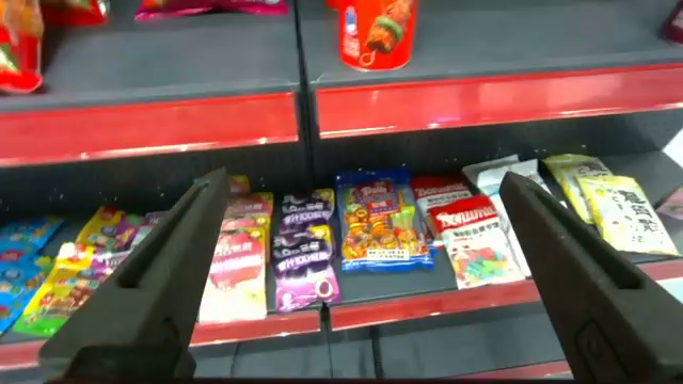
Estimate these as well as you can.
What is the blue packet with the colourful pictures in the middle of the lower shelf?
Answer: It looks like a bag of packaged snacks or sweets.
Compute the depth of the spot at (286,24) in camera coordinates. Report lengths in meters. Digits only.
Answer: 0.379
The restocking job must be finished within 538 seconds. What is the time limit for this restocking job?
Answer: 538 seconds
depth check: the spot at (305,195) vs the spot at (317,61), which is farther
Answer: spot at (305,195)
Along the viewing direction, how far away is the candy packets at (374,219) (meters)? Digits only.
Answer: 0.660
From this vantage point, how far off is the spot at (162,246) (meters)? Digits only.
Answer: 0.090
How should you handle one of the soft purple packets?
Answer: Grip it gently by its sides so the wrapper doesn't tear and the contents aren't crushed.
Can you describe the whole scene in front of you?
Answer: I'm facing dark grey store-style shelves with shiny red front edges. The lower shelf holds a row of colourful snack and candy packets, and a few more items, including a red cylindrical container, sit on the shelf above. Two dark gripper fingers reach in from the left and right.
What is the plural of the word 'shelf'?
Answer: Shelves
